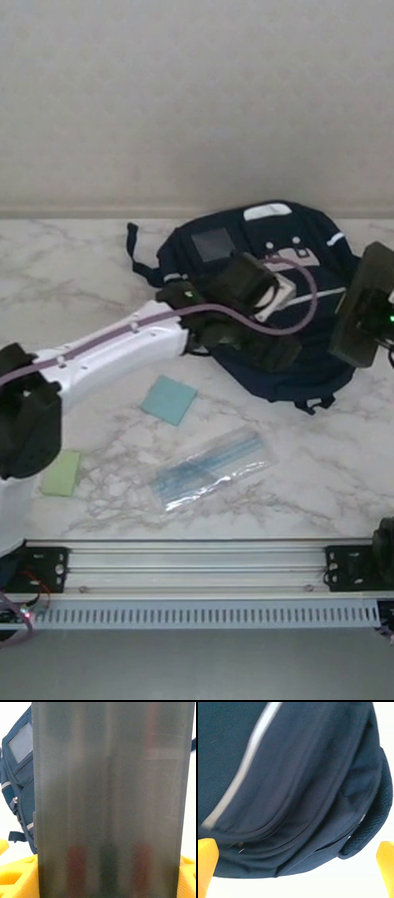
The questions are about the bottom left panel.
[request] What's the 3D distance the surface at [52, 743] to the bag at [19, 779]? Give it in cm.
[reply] Close to 30.1 cm.
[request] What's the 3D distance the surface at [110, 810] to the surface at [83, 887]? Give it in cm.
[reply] Close to 3.7 cm.
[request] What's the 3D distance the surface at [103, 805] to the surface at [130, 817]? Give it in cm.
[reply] Close to 1.3 cm.
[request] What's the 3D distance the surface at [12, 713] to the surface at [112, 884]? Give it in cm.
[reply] Close to 57.1 cm.
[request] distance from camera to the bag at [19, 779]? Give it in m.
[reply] Somewhere near 0.331 m.
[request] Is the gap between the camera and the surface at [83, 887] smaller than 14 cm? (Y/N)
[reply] Y
